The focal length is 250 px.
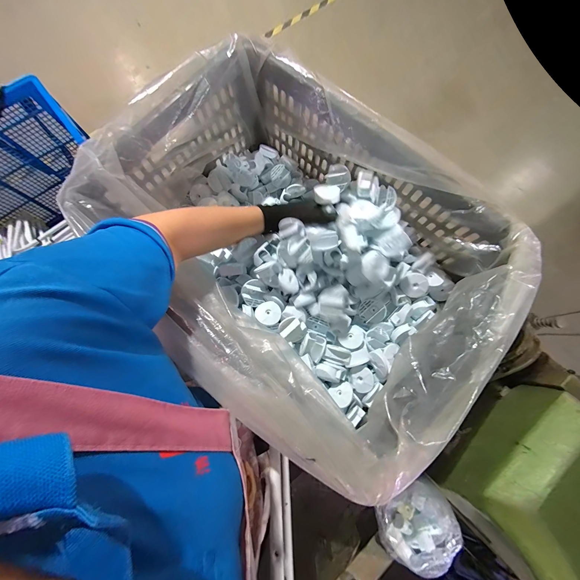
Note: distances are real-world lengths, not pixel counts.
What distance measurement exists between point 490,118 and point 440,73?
54.7 cm

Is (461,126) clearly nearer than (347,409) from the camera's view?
No

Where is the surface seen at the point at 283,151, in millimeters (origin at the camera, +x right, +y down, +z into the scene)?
(-15, -340, 624)

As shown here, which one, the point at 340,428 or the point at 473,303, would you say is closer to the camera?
the point at 340,428

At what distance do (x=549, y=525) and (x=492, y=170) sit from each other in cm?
241.4

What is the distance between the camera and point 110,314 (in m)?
0.202

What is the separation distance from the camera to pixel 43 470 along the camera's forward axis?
111 mm

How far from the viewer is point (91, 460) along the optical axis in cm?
14.9

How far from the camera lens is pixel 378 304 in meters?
0.495

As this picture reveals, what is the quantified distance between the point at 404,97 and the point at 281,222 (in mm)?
2481

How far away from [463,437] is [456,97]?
8.708 ft

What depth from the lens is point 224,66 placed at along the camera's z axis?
0.421 meters

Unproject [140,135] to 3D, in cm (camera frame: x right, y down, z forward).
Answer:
(-23.4, -24.1, 39.6)

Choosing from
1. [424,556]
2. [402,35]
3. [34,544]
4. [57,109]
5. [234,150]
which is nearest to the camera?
[34,544]

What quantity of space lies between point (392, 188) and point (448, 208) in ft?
0.321

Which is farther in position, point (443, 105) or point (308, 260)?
point (443, 105)

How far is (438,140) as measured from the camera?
2045mm

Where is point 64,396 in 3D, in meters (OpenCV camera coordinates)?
(-0.132, 0.062, 0.148)

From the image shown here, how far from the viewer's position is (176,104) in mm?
417

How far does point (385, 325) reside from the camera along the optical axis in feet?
1.590

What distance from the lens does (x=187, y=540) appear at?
0.176 meters

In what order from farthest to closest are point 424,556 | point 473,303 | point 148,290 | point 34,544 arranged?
1. point 424,556
2. point 473,303
3. point 148,290
4. point 34,544

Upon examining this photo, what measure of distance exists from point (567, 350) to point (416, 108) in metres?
2.073
